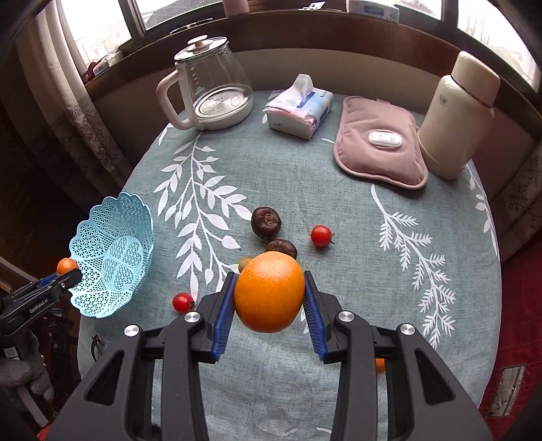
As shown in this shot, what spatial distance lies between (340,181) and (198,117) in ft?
1.070

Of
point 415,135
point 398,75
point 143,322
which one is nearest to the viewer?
point 143,322

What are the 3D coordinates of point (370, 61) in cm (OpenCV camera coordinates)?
(25.4, -40.8, 35.9)

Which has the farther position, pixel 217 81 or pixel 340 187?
pixel 217 81

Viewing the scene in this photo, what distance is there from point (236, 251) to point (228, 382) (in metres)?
0.180

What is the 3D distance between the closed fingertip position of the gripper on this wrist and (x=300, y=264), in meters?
0.143

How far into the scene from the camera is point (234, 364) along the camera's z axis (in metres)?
0.213

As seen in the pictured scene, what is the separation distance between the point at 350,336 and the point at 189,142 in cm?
45.1

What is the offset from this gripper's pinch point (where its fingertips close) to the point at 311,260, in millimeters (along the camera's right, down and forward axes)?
(54, 11, 137)

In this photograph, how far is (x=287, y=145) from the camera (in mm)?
359

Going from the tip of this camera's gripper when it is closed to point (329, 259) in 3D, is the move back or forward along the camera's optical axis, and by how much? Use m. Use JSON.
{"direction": "forward", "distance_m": 0.134}

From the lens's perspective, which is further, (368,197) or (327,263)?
(368,197)

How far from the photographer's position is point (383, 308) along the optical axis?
222mm

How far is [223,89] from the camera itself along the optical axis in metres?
0.442

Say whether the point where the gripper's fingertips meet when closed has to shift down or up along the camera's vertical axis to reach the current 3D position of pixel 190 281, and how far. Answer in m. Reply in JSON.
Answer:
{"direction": "down", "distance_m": 0.045}

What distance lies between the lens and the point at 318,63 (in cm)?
40.8

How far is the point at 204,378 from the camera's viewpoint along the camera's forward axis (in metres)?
0.207

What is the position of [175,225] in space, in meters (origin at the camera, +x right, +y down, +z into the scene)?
(-0.154, 0.002, 0.316)

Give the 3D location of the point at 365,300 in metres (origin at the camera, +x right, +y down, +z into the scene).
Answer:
(0.122, 0.097, 0.233)

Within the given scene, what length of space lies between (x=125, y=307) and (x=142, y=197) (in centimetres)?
20.5

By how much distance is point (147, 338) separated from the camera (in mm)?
64

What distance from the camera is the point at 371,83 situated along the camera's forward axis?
41.1 centimetres

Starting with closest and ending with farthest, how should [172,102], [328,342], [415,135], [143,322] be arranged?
[328,342], [143,322], [415,135], [172,102]

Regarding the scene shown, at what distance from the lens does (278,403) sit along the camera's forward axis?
182mm

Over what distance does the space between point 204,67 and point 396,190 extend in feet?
1.329

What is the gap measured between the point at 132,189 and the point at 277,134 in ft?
1.030
